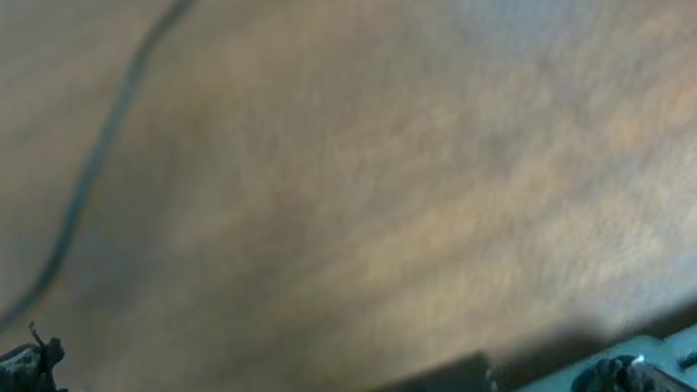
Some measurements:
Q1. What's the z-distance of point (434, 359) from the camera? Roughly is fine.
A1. approximately 28 centimetres

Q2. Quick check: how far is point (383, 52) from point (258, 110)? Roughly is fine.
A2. approximately 8 centimetres

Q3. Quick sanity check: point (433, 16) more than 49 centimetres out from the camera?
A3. nope

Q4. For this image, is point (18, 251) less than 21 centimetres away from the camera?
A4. nope

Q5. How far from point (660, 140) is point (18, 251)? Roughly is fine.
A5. approximately 37 centimetres

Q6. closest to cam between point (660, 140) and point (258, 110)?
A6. point (660, 140)

